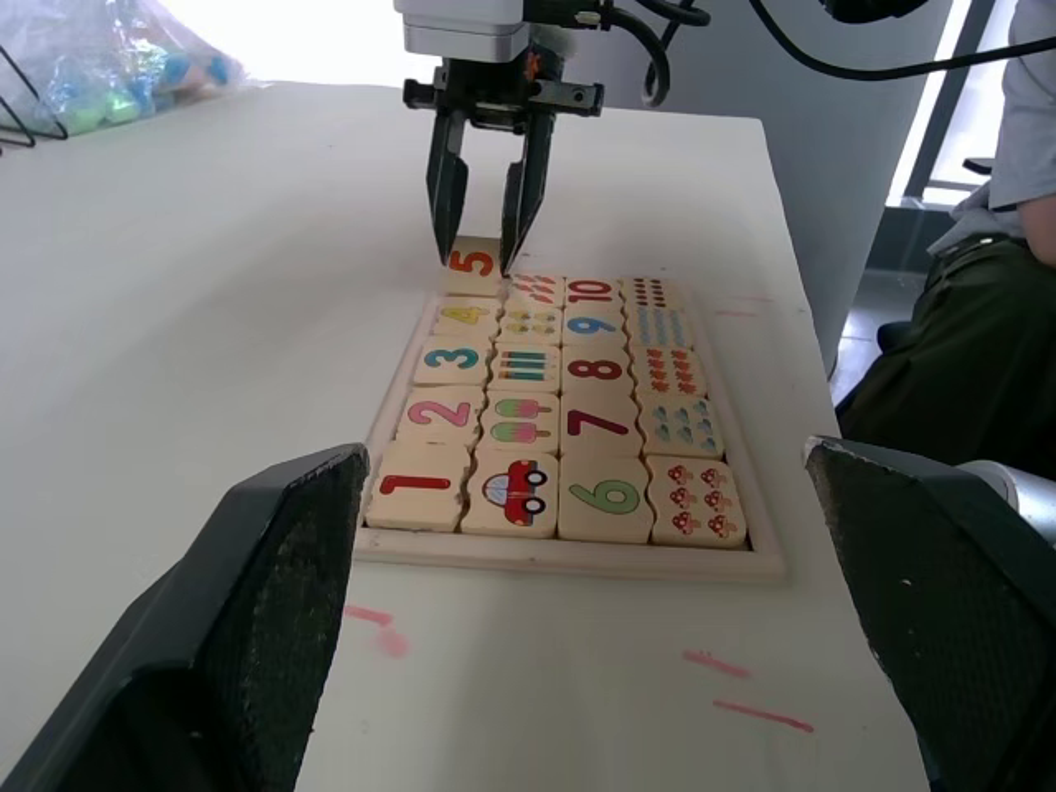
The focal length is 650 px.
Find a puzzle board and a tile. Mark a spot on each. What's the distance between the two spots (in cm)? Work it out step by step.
Puzzle board: at (555, 433), depth: about 22.5 cm
Tile: at (512, 487), depth: about 20.1 cm
Offset across the image: about 2.1 cm
Depth offset = 22.5 - 20.1 = 2.4 cm
Straight-line distance = sqrt(offset across the image^2 + depth offset^2) = sqrt(2.1^2 + 2.4^2) = 3.2 cm
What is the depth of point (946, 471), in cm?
7.7
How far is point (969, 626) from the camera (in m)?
0.07
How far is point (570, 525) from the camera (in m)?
0.19
